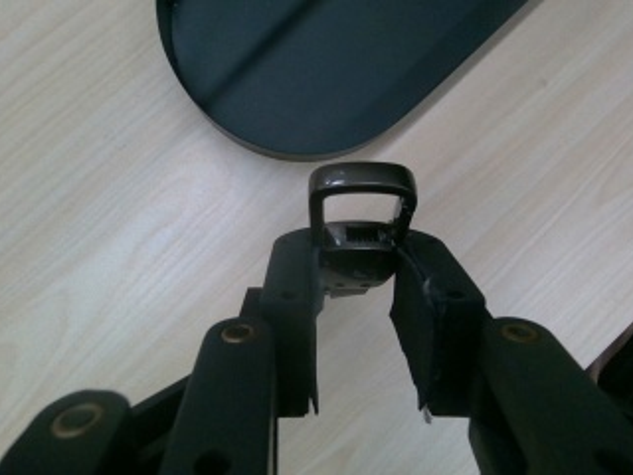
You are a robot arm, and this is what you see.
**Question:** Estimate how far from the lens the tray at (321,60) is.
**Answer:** Looks like 9.8 inches.

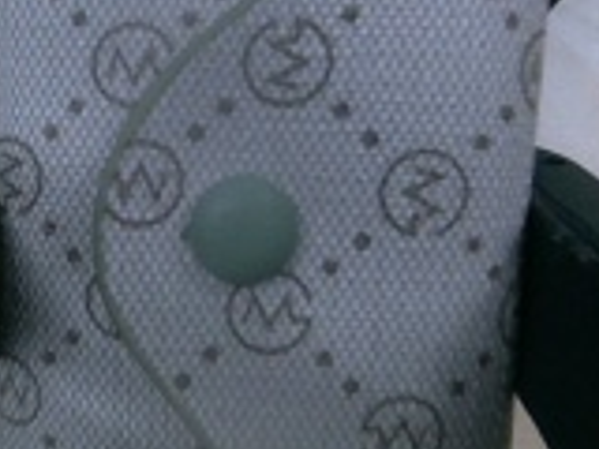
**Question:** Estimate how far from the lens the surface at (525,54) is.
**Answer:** Looks like 3.1 inches.

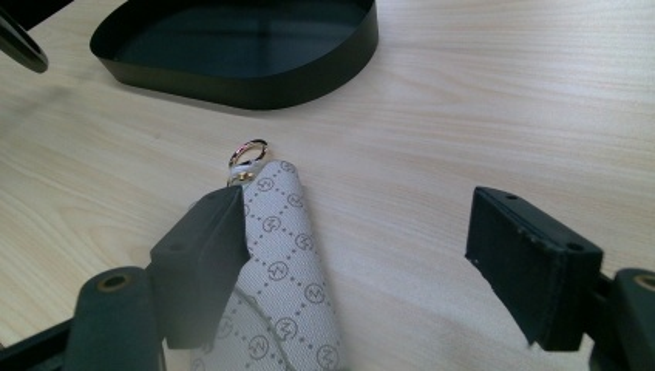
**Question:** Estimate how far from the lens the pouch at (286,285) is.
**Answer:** Looks like 5.4 inches.

